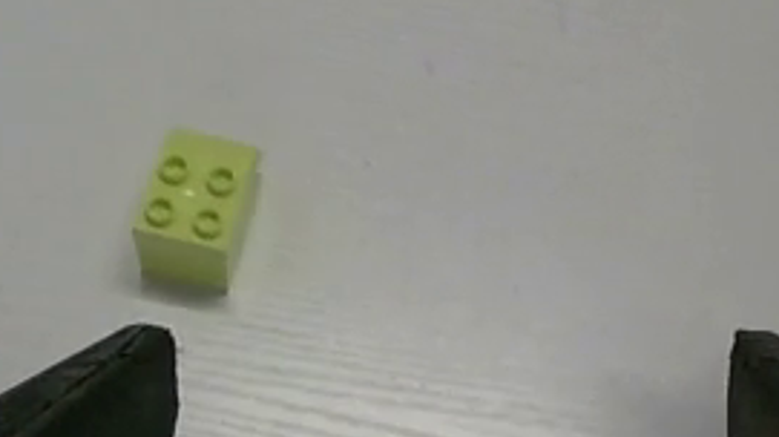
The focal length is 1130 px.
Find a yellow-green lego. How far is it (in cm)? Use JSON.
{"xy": [199, 194], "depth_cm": 37.7}
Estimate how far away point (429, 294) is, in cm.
42.0
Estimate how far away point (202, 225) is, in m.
0.373
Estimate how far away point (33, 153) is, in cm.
41.4
